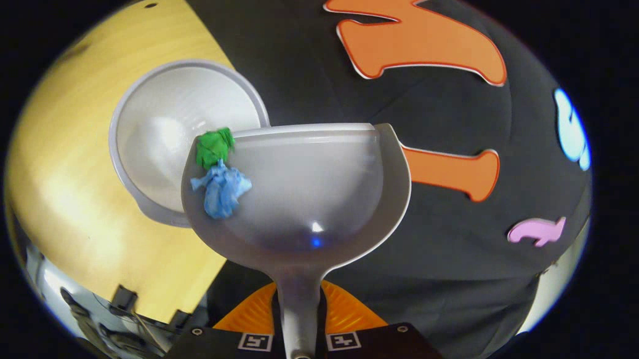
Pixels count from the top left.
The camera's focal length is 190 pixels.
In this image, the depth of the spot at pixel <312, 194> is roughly 165 mm.
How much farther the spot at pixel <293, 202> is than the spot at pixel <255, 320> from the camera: 98 mm.
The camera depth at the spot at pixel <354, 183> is 170 mm.
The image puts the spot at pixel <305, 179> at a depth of 167 mm.
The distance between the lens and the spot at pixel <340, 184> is 168 mm.
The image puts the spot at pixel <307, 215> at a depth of 160 mm.
